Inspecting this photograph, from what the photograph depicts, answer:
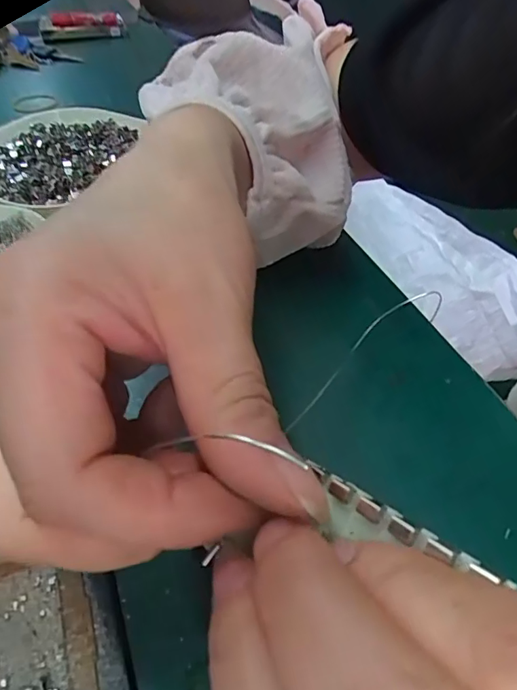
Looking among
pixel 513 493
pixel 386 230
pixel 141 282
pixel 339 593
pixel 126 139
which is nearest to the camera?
pixel 339 593

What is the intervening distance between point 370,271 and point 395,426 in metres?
0.11

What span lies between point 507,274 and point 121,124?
66.6 cm

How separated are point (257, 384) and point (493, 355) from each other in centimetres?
57.7

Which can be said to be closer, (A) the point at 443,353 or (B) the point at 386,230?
(A) the point at 443,353

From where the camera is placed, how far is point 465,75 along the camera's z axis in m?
0.24

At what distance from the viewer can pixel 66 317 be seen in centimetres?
9.9

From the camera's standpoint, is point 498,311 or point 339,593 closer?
point 339,593

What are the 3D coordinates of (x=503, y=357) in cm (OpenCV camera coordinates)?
(30.0, 1.6, 60.9)

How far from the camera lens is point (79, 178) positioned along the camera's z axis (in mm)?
345

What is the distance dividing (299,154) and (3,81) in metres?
0.45

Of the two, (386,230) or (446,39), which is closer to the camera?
(446,39)

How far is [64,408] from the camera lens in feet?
0.31

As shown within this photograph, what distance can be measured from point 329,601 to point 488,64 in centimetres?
24.3

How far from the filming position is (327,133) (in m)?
0.24

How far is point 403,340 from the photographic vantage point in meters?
0.25

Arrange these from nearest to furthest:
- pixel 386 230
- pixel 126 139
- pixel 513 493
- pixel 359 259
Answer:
pixel 513 493
pixel 359 259
pixel 126 139
pixel 386 230

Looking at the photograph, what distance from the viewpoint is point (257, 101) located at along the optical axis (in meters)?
0.22

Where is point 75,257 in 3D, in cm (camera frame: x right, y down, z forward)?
(-3.9, -1.8, 10.5)

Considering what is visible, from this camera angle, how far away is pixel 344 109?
28.3 cm

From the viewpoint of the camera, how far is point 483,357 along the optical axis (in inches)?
24.29

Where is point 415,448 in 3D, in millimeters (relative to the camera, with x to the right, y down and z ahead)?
(66, 44, 210)

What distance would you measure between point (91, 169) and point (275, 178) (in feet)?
0.62
